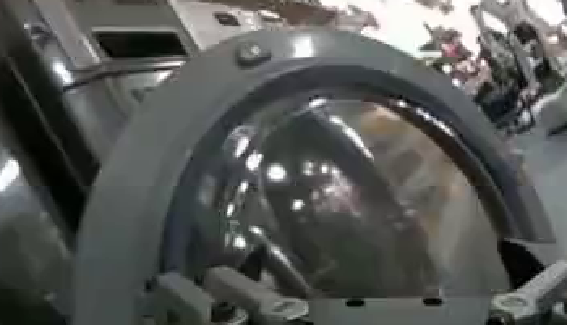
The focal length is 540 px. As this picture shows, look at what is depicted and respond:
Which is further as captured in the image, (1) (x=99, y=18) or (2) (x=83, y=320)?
(1) (x=99, y=18)

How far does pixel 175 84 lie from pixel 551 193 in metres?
2.725

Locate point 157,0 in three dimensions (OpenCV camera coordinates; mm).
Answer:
(-171, -225, 758)

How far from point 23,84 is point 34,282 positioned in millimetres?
254

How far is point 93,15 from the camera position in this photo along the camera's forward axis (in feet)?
2.136

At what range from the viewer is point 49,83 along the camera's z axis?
1.924 ft

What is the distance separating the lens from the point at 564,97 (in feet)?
12.881

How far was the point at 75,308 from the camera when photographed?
1.362 ft

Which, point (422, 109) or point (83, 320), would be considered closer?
point (83, 320)

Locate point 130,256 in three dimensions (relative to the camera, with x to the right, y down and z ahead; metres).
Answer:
(-0.113, 0.070, 0.429)

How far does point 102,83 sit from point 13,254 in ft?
0.773

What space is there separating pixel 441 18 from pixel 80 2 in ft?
23.702

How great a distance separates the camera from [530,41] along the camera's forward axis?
13.192 feet

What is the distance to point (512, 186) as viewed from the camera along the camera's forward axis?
61.7 cm

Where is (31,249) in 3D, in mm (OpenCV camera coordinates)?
(-189, 66, 445)

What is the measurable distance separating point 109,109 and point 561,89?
4167 mm

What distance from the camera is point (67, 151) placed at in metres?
0.583

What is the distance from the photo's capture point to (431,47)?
7170 mm

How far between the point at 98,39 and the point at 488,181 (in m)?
0.484

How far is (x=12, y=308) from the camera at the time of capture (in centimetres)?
41.5
